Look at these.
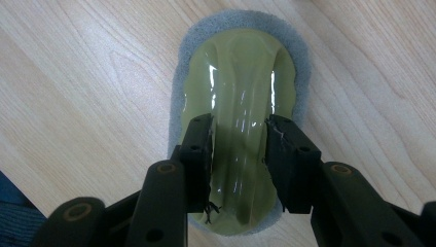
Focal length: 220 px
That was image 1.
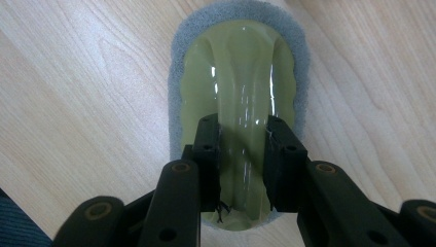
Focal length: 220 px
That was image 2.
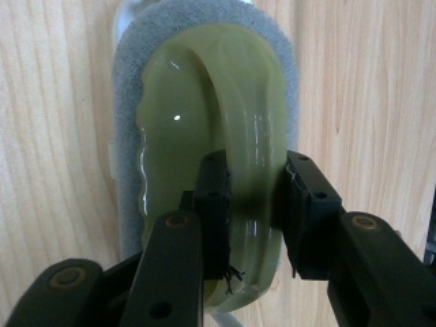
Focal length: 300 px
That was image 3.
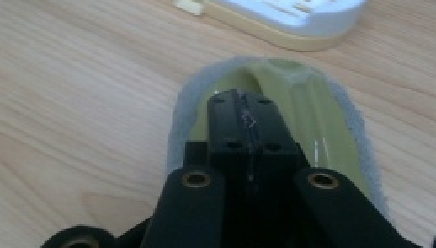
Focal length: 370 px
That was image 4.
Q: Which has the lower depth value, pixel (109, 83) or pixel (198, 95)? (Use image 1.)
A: Pixel (198, 95).
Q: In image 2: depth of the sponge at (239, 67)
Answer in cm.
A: About 9.3 cm.
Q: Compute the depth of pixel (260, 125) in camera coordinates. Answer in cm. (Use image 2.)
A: About 9.4 cm.
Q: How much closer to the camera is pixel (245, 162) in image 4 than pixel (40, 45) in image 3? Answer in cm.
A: 3.5 cm.
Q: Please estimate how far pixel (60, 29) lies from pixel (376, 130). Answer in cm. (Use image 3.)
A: About 24.1 cm.
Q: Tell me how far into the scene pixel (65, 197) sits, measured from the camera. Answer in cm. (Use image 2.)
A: About 16.2 cm.
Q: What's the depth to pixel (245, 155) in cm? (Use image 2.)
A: About 9.5 cm.
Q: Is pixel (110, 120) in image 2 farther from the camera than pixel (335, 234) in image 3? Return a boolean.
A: True
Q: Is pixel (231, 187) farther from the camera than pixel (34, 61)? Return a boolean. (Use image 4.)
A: False
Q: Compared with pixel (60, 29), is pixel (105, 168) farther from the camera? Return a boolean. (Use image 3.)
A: True
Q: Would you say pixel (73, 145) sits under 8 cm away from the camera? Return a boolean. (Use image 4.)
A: False
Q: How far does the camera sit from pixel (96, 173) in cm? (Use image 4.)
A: About 15.0 cm.
